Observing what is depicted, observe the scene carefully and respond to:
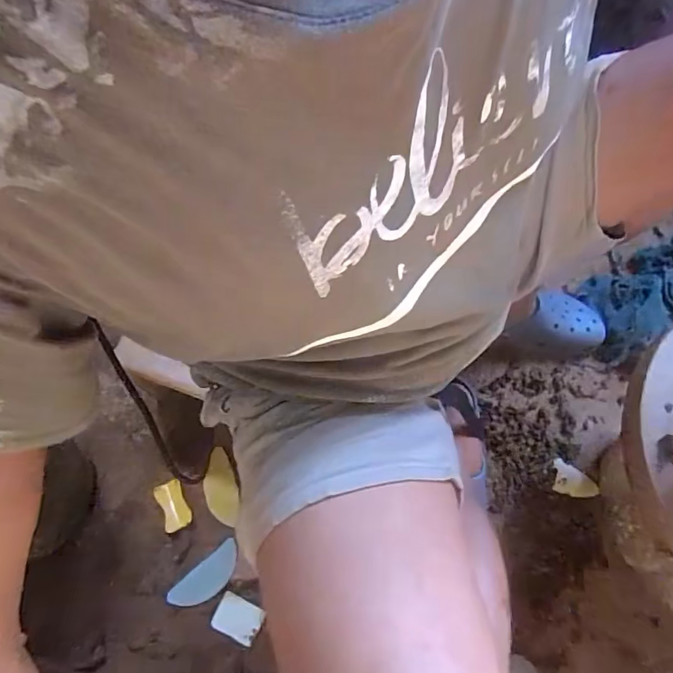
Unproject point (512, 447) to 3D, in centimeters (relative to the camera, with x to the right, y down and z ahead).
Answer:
(27.7, 17.4, 75.0)

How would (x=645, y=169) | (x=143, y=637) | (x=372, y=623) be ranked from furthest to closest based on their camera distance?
(x=143, y=637), (x=645, y=169), (x=372, y=623)

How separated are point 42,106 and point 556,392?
2.619 feet

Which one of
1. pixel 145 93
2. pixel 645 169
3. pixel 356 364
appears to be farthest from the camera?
pixel 645 169

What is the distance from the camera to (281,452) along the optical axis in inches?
15.58

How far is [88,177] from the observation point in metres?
0.169

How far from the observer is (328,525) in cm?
34.0

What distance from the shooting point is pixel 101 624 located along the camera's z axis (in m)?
0.646

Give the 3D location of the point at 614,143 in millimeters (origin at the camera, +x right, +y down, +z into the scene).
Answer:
(294, -205, 506)

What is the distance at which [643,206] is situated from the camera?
53.1 centimetres

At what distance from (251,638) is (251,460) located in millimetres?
360

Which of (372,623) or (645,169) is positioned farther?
(645,169)

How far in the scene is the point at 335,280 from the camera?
9.95 inches

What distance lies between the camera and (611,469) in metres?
0.646

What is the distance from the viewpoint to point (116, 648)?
63.3cm

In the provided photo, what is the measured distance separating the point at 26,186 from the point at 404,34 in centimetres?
14.3

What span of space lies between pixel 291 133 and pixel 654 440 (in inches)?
19.14

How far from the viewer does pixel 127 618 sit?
2.161 feet

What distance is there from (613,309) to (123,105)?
0.850 metres

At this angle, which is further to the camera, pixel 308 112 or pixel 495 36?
pixel 495 36

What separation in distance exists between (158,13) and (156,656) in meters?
0.738

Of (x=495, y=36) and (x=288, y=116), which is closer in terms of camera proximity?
(x=288, y=116)

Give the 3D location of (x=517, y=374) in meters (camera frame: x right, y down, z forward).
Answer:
(0.306, 0.064, 0.808)
